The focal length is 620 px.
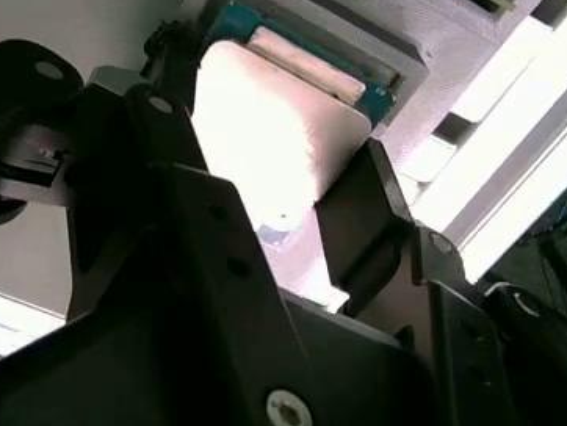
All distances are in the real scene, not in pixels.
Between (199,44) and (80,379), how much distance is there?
0.290 feet

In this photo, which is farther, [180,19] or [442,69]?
[442,69]

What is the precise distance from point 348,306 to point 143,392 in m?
0.070

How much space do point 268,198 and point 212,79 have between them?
0.036 meters

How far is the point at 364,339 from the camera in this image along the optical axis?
9.4cm

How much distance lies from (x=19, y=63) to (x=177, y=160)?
3.2 cm

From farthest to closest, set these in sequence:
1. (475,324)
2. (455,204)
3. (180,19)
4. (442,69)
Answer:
(455,204)
(442,69)
(180,19)
(475,324)

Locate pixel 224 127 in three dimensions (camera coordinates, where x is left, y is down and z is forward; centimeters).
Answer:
(1.4, -2.0, 14.3)

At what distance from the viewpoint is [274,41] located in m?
0.134

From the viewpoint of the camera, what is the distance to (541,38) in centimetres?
16.1

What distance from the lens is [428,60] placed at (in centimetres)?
15.6

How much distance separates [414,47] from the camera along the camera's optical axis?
0.499 feet

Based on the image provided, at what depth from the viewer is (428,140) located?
17.8cm

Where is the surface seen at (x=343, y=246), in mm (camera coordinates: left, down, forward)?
(-13, 7, 145)

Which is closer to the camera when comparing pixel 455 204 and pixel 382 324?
pixel 382 324

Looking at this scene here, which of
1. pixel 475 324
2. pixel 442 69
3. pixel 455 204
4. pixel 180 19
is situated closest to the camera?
pixel 475 324

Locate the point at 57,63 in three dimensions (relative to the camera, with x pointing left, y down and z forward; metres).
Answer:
(0.040, -0.026, 0.105)

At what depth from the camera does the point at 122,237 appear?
0.097 metres

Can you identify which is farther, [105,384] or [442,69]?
[442,69]

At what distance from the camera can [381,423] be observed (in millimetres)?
81

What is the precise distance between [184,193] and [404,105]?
0.080 m

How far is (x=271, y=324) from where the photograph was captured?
77 mm

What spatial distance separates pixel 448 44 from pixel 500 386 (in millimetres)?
90
